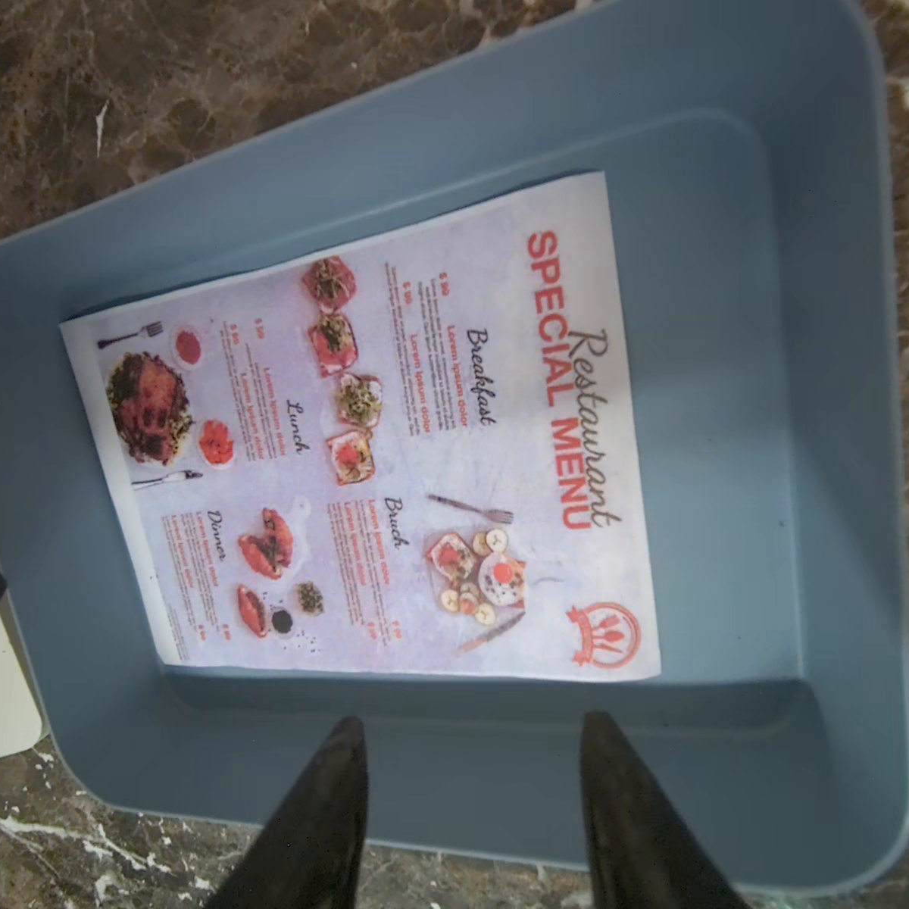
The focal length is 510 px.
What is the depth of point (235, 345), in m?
0.18
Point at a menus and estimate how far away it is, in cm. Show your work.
Position in the image: (361, 414)
Endpoints: (332, 248), (388, 672)
Size in pixels = sqrt((388 - 332)**2 + (672 - 248)**2) = 428 px
Actual size ~ 13.9 cm
Distance from the camera = focal length * actual size / size in pixels = 510 * 13.9 / 428 = 16.6 cm
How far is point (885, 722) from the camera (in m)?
0.11
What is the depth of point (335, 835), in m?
0.07
